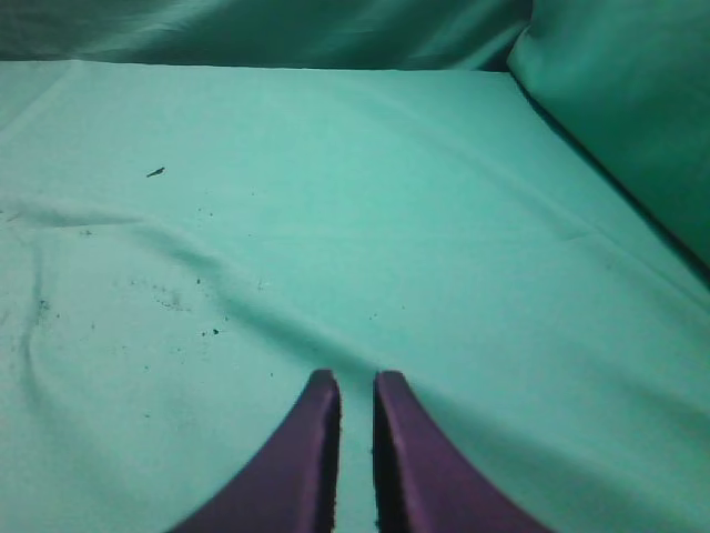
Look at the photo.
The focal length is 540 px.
1. Does the camera see the point at (49, 439) at a greater distance than the point at (14, 350)? True or false?
false
2. Quick one: depth of the point at (638, 99) (cm)?
44.4 cm
3. Seen from the camera, which is farther off, the point at (496, 333) or the point at (546, 219)?
the point at (546, 219)
4. From this vantage point, how far off is the point at (323, 277) (cm)?
35.7 cm
5. Please tell me the depth of the point at (581, 118) as seen from the camera. I need it in cm.
51.1 cm
6. what is distance between the point at (638, 99) and the point at (496, 333)
I need it in cm.
25.4 cm
7. Measure how far the point at (546, 219) and the point at (49, 439) are from each other. I need it in cm.
35.2 cm
